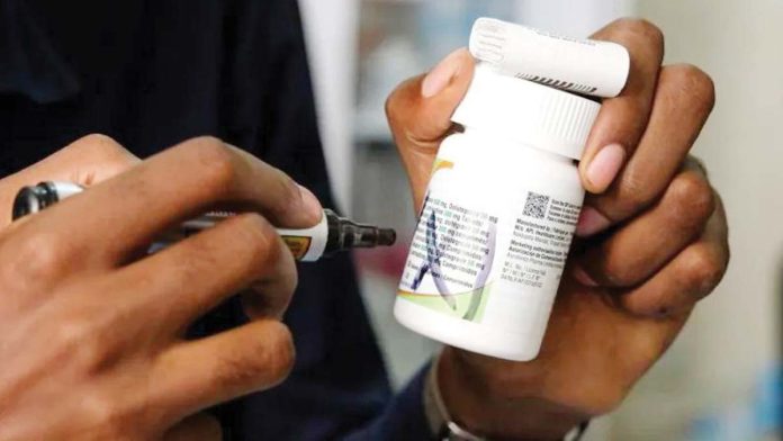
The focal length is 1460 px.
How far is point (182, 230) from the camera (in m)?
0.43
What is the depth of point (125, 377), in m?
0.41
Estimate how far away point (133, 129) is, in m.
0.63
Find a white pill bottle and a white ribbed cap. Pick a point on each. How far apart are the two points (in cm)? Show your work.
White pill bottle: at (497, 217), depth: about 47.0 cm
White ribbed cap: at (528, 113), depth: about 47.3 cm
Offset in the image plane: about 3.5 cm
Depth offset = 47.3 - 47.0 = 0.3 cm
Straight-line distance = sqrt(offset in the image plane^2 + depth offset^2) = sqrt(3.5^2 + 0.3^2) = 3.5 cm
